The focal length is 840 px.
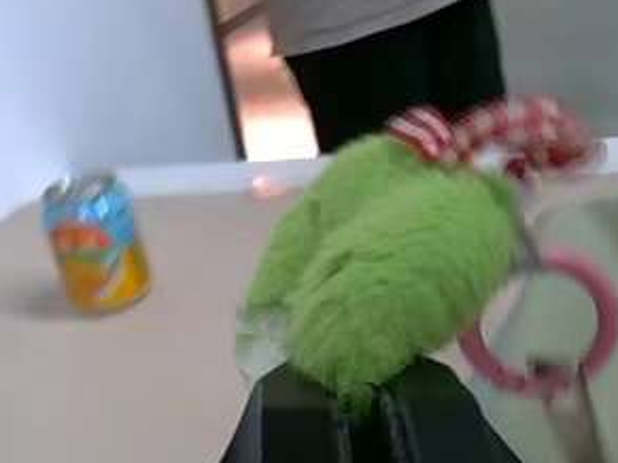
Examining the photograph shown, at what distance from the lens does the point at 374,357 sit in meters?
0.084

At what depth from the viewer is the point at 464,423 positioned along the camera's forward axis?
0.074m

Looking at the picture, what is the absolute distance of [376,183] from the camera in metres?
0.109

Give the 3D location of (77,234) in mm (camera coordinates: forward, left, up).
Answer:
(573, 158, -2)

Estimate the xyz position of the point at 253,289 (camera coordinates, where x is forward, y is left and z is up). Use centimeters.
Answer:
(11.5, 0.8, -0.8)

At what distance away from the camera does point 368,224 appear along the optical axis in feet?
0.314

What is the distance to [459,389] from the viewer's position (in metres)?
0.080

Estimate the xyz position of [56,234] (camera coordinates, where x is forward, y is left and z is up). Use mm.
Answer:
(578, 175, -2)

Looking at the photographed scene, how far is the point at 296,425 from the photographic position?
0.074 metres

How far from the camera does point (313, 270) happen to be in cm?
9.3

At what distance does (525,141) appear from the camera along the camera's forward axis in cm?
11.1

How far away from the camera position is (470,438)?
0.072 m
